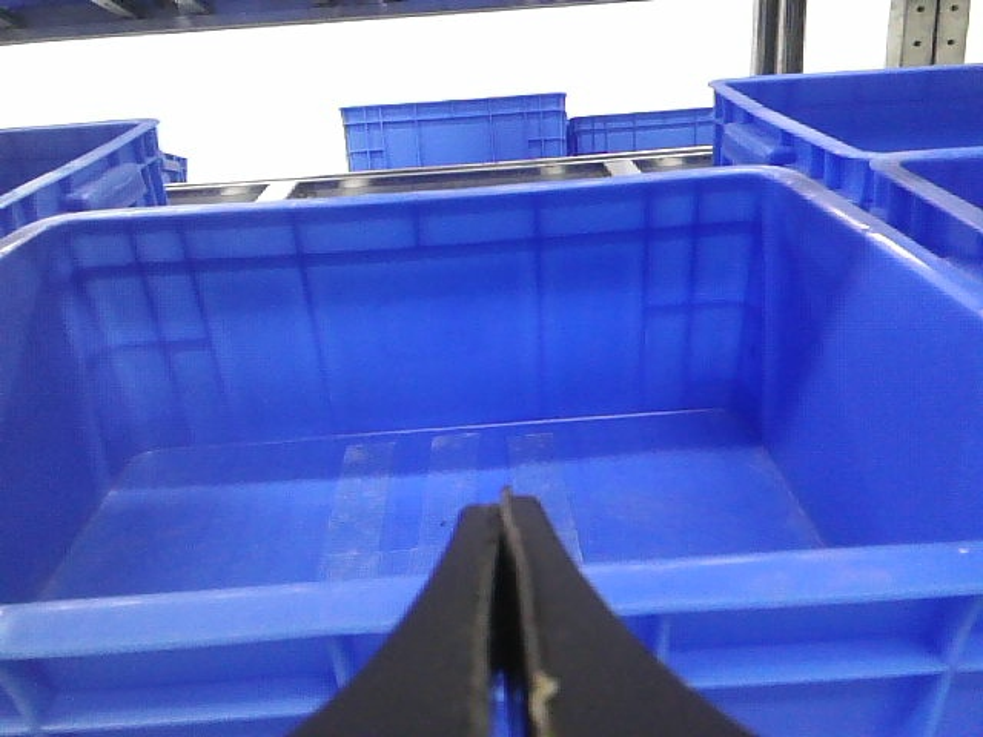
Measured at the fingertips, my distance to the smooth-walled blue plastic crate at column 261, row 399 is 38.7 cm.
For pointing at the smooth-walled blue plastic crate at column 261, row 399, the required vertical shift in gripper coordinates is down.
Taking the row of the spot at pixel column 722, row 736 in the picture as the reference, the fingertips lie above it.
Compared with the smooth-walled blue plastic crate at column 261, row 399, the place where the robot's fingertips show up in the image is lower.
